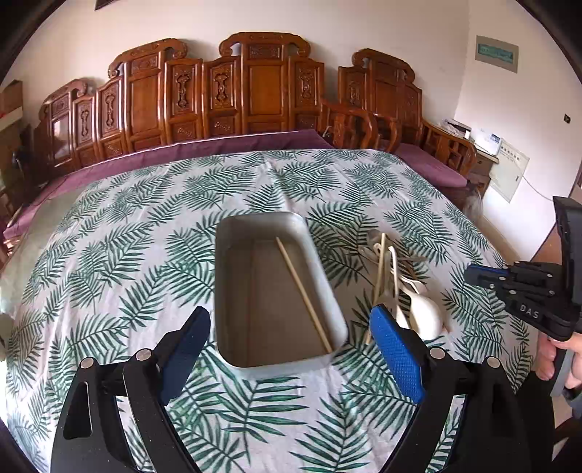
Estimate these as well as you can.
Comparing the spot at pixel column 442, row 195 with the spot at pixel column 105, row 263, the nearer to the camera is the spot at pixel column 105, row 263.
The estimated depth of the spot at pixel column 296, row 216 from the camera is 0.313 metres.
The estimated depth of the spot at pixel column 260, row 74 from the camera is 0.958 metres.
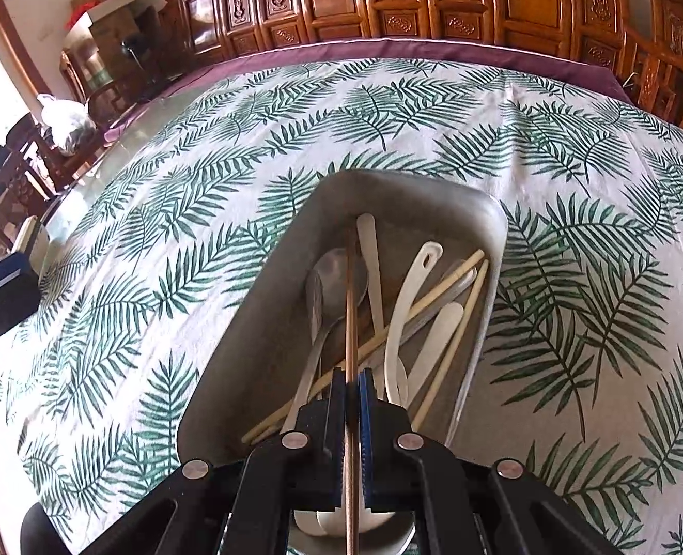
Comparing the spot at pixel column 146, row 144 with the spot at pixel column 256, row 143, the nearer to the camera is the spot at pixel column 256, row 143.
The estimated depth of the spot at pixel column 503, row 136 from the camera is 0.281 metres.
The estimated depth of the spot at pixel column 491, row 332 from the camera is 0.179 metres.
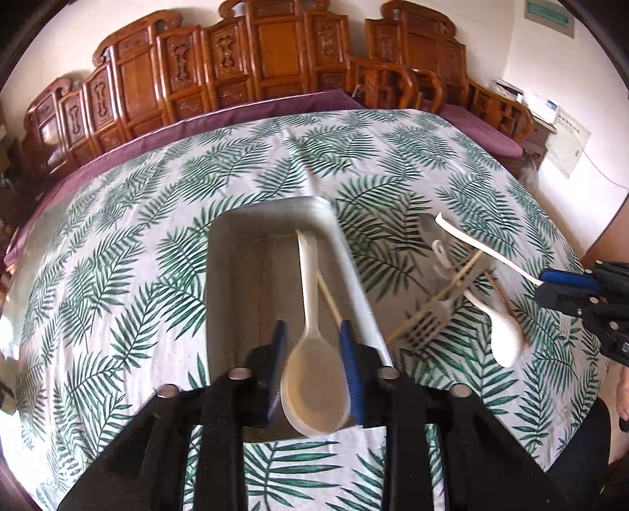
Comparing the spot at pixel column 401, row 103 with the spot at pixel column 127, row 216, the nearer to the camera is the spot at pixel column 127, row 216.
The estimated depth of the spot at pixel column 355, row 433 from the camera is 0.162 metres.
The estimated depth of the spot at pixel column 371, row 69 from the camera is 0.700 metres.
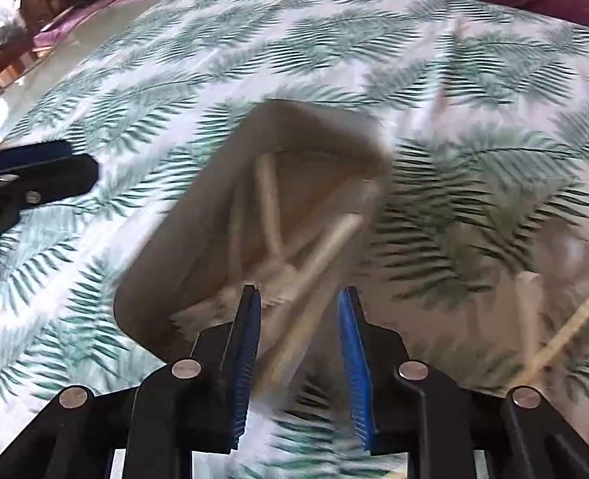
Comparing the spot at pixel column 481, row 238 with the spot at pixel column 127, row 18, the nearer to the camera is the spot at pixel column 481, row 238.
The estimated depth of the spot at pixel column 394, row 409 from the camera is 0.076 metres.
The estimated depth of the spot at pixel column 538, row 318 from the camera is 0.206 metres.
